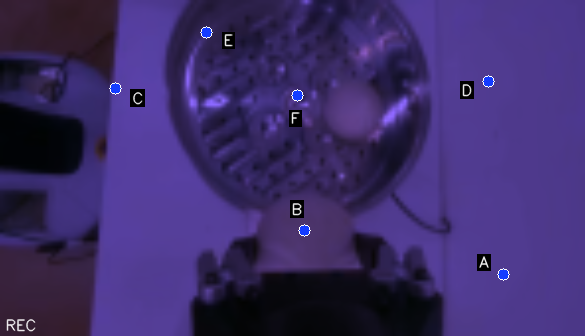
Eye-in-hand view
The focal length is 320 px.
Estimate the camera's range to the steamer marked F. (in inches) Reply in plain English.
That's 16.5 in.
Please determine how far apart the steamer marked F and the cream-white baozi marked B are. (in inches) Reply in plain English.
Roughly 9.4 in in a straight line.
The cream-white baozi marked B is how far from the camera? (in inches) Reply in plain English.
8.7 in from the camera.
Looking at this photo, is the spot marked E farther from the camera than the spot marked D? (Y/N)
N.
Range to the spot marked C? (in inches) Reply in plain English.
Roughly 20.5 in.
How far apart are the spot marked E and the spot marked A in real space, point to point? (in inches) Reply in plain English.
Estimated: 25.9 in.
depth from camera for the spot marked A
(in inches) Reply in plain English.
The camera is 23.3 in from the spot marked A.
